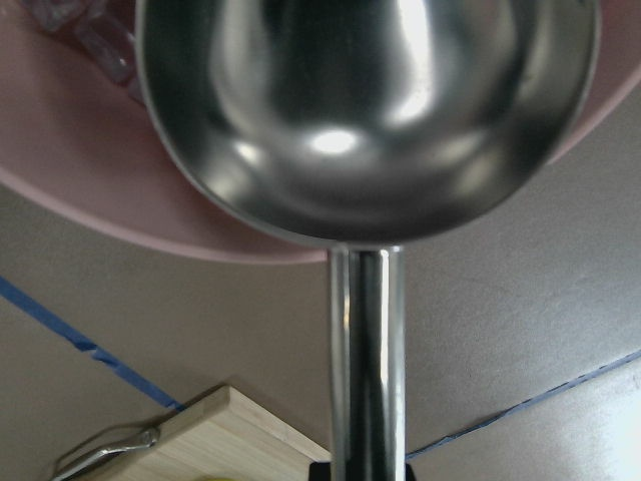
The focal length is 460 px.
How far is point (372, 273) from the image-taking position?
0.312ft

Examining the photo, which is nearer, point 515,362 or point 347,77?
point 347,77

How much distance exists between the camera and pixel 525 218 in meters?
0.273

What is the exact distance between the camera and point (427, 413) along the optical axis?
14.96 inches

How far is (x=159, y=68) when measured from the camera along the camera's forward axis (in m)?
0.103

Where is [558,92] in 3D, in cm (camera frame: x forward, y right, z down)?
(10.5, 5.4, -3.3)

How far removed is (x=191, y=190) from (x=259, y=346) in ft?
0.565

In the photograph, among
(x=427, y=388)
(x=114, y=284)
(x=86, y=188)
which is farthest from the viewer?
(x=427, y=388)

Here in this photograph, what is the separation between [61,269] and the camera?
0.781 feet

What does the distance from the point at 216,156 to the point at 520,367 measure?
0.336m

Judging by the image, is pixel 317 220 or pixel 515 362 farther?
pixel 515 362

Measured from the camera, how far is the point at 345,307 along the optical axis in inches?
3.78

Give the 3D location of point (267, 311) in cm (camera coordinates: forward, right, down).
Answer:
(28.1, -3.3, 4.4)

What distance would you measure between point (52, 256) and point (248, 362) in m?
0.135

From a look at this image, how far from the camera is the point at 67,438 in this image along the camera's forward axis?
31.8 cm

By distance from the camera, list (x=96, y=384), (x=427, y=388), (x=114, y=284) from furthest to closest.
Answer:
1. (x=427, y=388)
2. (x=96, y=384)
3. (x=114, y=284)

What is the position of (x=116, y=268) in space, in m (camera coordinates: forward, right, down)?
(0.244, -0.108, 0.015)

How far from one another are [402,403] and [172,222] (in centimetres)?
8.5

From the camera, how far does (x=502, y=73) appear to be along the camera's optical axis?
0.110 metres

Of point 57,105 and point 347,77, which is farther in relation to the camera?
point 57,105

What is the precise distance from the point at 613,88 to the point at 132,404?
12.39 inches

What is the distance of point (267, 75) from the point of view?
0.111m
